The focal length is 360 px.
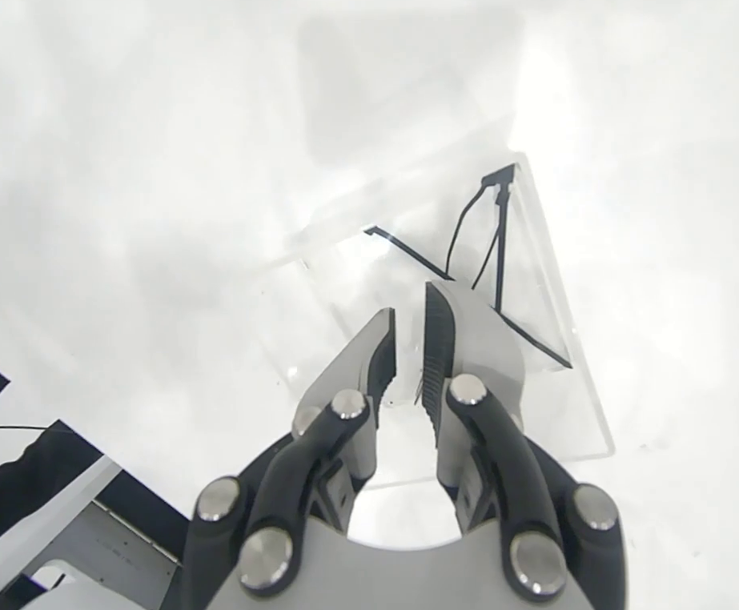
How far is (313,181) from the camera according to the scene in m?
0.132

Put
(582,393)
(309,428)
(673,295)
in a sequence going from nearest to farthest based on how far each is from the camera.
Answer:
(309,428)
(673,295)
(582,393)

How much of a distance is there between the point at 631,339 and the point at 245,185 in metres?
0.155

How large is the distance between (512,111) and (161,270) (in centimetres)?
15.8

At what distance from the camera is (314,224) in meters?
0.139

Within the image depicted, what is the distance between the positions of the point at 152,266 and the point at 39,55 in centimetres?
8.2

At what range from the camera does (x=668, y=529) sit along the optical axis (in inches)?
5.94

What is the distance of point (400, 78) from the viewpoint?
0.360ft

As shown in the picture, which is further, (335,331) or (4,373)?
(4,373)

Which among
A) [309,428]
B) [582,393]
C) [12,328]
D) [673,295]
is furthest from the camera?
[12,328]

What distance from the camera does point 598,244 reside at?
111 mm

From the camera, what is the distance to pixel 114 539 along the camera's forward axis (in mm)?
561

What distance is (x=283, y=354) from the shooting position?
172 mm

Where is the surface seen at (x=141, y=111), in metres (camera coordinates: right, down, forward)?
(-0.082, -0.071, 0.141)

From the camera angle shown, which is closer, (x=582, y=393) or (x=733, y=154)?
(x=733, y=154)

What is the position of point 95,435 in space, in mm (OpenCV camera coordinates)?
(-172, 84, 246)

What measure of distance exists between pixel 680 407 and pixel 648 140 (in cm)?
10.1

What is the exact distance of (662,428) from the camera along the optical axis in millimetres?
132

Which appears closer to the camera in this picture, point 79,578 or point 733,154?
point 733,154

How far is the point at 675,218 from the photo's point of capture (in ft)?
0.334

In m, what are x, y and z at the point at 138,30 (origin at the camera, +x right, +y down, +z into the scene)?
(-0.076, -0.092, 0.129)

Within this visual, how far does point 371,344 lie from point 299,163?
7.1 centimetres

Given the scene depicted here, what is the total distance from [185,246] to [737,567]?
0.951 ft
